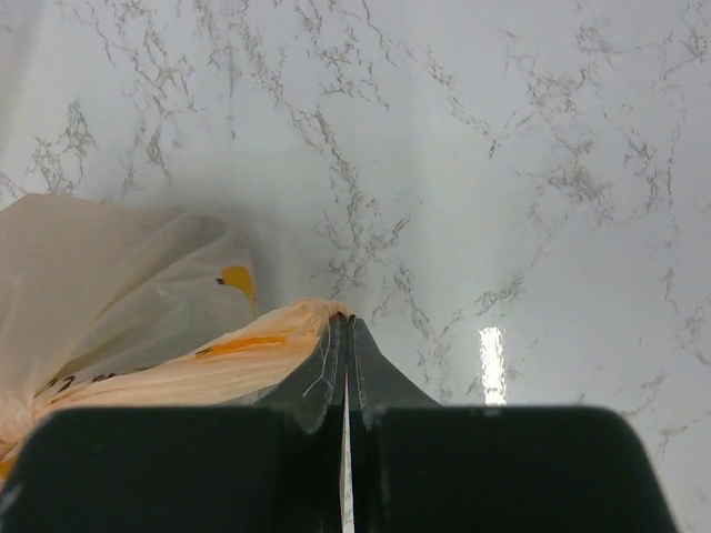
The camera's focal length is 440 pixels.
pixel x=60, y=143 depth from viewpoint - 38.9 cm
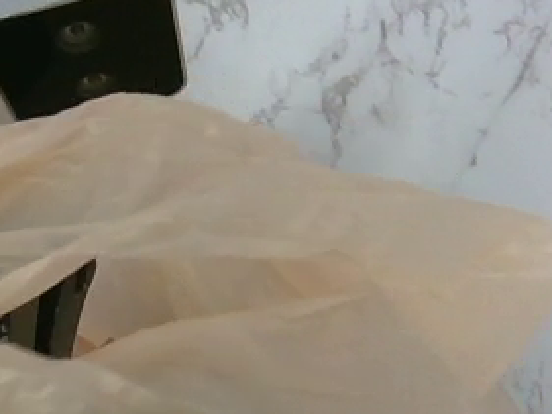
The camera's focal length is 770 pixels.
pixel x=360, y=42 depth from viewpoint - 40.8 cm
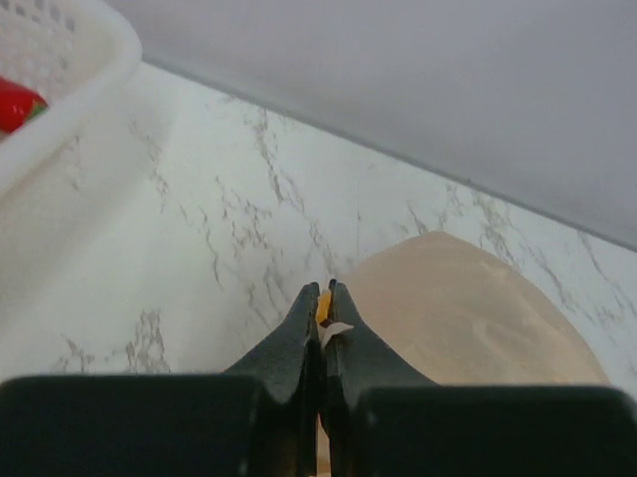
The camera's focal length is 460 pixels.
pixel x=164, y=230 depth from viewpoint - 33.3 cm
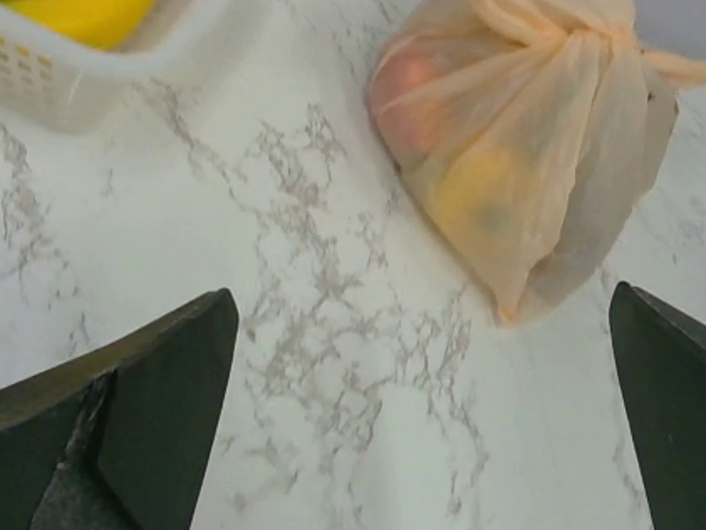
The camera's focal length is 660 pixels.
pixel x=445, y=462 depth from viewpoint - 39.7 cm
